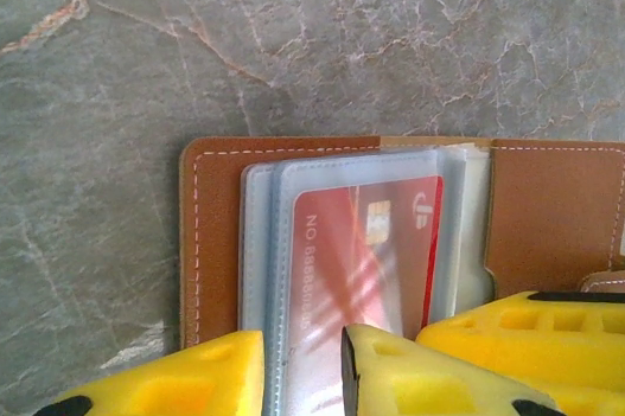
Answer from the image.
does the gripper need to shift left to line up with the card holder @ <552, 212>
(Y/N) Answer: N
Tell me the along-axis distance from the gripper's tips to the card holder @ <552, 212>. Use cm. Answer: around 6.5 cm
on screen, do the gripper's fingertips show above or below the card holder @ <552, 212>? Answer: below
